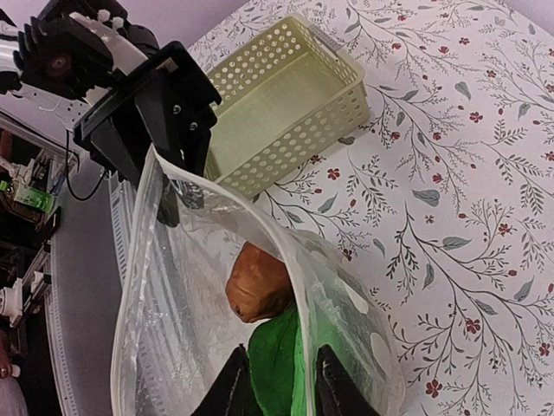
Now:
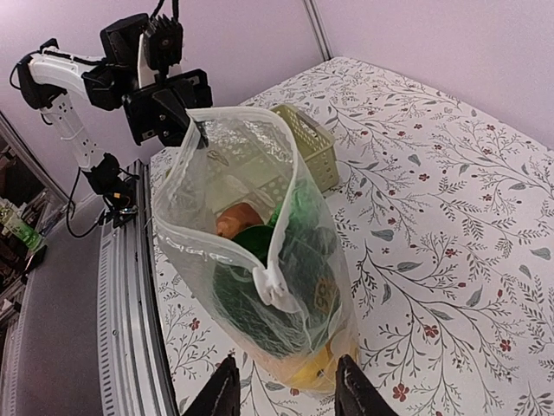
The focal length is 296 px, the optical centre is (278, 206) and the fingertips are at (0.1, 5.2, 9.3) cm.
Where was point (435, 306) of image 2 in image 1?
[481, 297]
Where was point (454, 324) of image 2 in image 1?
[498, 320]
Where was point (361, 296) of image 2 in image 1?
[400, 278]
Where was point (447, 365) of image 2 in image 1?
[483, 364]
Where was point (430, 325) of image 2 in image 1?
[473, 319]
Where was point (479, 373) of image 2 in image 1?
[512, 376]
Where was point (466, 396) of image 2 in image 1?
[495, 398]
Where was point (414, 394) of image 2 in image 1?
[446, 391]
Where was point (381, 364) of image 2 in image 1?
[417, 358]
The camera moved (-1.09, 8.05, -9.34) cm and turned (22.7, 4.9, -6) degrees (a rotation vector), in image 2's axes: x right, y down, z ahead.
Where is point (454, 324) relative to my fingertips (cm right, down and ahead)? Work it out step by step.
Match in image 1: (498, 320)
Lens distortion: too large to triangulate
Depth by eye ~ 26.2 cm
Right of the camera ~ 19.0 cm
Down from the camera ~ 12.7 cm
From the fingertips = (right, down, depth) - fingertips = (19.0, 12.7, 26.2) - (0.1, 5.2, 9.3) = (18.9, 7.5, 16.9) cm
Between the fingers? no
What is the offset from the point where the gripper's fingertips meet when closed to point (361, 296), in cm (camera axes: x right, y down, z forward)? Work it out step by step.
Match in image 1: (400, 278)
Lens distortion: significant, but it mostly cancels in the depth
Without the rotation = (400, 278) rotated by (-22.7, -4.9, 6) degrees = (377, 433)
Shift in y = 433 - 296 = 137 px
Pixels from centre = 433 - 206 = 227 px
Depth = (focal length * move down - pixels from centre * move ahead) / shift = (296 * 8.05 - 227 * (-9.34)) / 137 = (2382.8 - (-2120.18)) / 137 = 4502.98 / 137 = 32.9 cm
Right of the camera ~ 9.8 cm
Down from the camera ~ 10.6 cm
From the fingertips = (right, down, depth) - fingertips = (9.8, 10.6, 32.9) - (0.1, 5.2, 9.3) = (9.7, 5.4, 23.6) cm
Between the fingers? no
